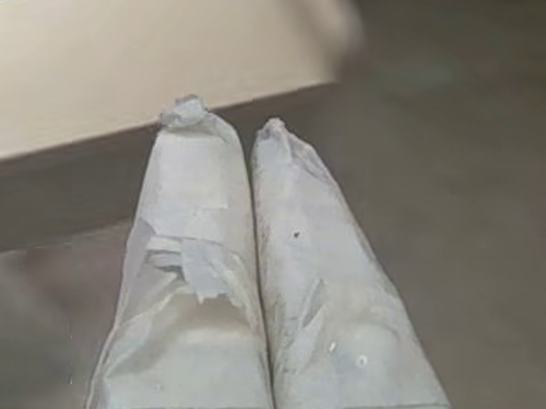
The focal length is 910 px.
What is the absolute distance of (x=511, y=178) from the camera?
5.465ft

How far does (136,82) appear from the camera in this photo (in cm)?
47.7

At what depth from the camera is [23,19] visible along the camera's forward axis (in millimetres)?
490

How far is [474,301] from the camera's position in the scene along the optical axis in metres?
1.524

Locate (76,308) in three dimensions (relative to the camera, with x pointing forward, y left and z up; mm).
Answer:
(944, 208, -109)

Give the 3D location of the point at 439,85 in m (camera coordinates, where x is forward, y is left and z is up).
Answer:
(1.736, -0.299, 0.220)

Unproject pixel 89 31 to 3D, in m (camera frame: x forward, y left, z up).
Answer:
(0.492, 0.101, 0.095)

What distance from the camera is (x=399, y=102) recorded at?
169.9 centimetres

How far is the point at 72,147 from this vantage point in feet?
1.499

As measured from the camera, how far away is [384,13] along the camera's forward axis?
1796mm

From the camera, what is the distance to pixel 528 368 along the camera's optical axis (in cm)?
148.1

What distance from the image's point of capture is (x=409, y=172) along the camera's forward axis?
1626 mm
